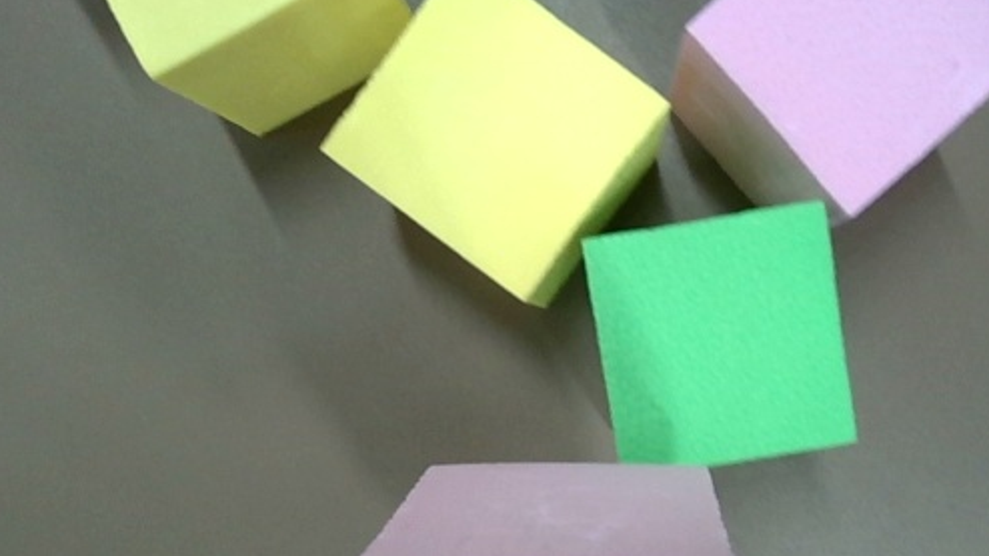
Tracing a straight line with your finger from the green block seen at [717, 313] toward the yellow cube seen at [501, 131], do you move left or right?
left
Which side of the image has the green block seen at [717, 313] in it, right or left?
right
